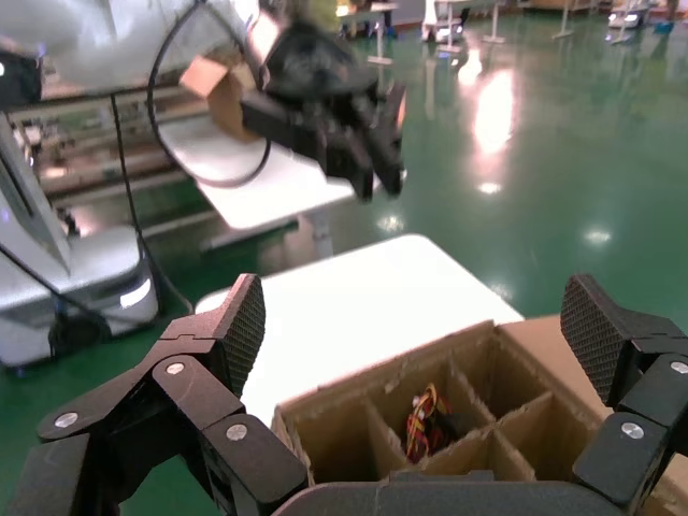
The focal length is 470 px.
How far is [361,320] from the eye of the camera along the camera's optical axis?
97.7 cm

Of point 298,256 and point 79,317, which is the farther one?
point 298,256

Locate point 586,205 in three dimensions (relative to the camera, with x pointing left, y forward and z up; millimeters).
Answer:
(-1373, 2556, 296)

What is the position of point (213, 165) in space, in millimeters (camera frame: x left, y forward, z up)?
(481, 1780, 344)

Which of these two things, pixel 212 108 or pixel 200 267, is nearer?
pixel 212 108

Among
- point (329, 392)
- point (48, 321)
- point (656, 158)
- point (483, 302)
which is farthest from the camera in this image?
point (656, 158)

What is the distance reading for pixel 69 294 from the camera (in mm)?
1832

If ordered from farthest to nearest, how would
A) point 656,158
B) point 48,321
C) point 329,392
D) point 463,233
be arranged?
point 656,158 → point 463,233 → point 48,321 → point 329,392

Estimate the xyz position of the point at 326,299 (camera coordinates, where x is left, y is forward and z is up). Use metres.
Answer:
(0.038, 1.053, -0.093)

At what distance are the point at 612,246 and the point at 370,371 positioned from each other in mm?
2179

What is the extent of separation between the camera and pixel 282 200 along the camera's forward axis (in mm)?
1420

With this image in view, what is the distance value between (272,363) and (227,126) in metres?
1.27

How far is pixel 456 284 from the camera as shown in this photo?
41.35 inches

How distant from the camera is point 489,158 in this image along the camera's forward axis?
320.6cm

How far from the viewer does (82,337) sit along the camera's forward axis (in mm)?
1904

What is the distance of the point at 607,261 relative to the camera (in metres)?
2.12

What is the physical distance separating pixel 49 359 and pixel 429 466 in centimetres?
205.2

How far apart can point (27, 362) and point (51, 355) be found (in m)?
0.09

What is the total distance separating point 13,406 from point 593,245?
2.57 metres

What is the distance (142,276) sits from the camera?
6.482 feet

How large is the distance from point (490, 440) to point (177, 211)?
2812 mm

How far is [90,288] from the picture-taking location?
6.138 feet

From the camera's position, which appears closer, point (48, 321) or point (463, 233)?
point (48, 321)
